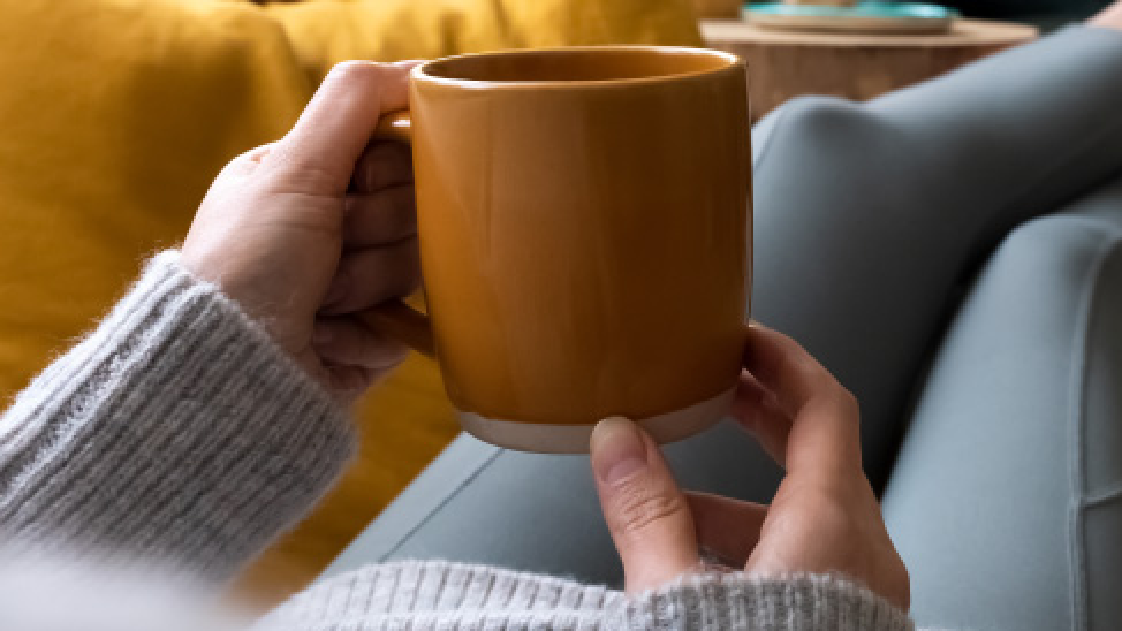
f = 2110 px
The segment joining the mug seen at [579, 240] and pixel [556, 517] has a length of 0.199 m.
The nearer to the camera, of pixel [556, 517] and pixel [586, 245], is pixel [586, 245].
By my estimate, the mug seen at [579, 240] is 0.526 m from the camera.
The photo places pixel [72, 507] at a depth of 0.577 m.
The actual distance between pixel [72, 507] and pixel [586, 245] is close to 0.170 m.
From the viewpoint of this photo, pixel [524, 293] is 0.532 m away.
